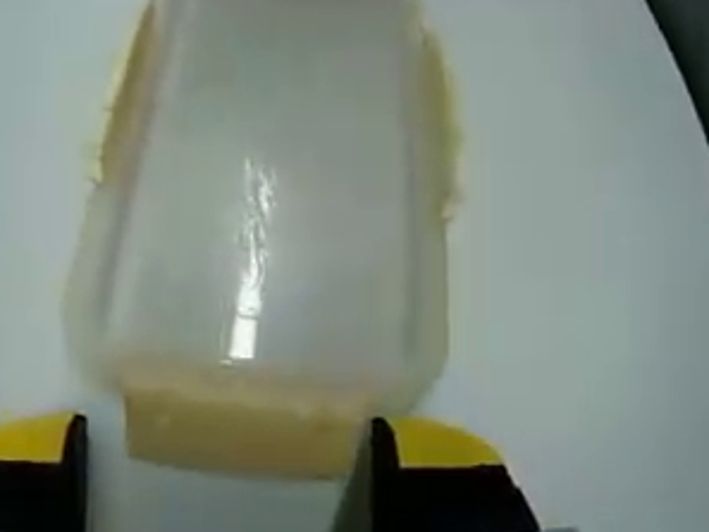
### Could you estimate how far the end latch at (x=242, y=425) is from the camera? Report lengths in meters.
0.133 meters

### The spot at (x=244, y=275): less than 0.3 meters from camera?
Yes

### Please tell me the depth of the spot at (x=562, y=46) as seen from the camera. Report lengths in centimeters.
21.8 centimeters

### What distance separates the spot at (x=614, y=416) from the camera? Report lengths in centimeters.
16.1 centimeters

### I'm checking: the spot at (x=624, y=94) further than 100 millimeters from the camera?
Yes

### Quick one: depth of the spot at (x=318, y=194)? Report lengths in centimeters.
16.2 centimeters

